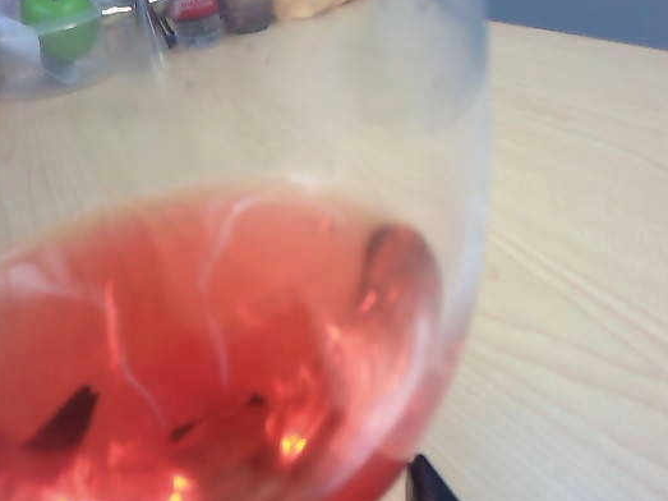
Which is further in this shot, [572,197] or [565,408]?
[572,197]

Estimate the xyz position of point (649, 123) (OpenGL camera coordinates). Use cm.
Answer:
(23.2, 9.4, -43.2)

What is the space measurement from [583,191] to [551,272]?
0.301ft

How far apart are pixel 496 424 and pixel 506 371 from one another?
29mm

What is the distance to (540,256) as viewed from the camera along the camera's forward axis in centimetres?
30.4

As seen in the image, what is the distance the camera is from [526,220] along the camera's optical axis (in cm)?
33.5

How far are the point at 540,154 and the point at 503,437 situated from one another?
0.821ft

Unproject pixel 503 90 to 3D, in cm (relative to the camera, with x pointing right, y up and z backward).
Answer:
(15.2, 14.4, -52.4)

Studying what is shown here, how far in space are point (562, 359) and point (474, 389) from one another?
41 mm

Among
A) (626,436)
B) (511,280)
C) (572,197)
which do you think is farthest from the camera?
(572,197)

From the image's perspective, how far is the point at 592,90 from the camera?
0.501 meters

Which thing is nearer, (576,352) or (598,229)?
(576,352)

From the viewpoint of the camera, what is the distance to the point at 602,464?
20.0cm

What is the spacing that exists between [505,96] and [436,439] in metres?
0.377

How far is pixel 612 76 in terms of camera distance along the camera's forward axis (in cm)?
52.4

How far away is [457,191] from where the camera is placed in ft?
1.191

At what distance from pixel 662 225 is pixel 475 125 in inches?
6.77

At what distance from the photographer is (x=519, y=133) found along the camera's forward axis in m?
0.440

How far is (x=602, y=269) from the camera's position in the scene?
29.1 cm

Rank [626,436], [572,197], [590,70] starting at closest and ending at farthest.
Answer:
[626,436] < [572,197] < [590,70]

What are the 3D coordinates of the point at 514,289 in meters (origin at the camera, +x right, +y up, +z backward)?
(0.088, -0.019, -0.284)

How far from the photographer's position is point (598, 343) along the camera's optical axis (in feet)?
0.813

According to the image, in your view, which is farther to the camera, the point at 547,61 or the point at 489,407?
the point at 547,61
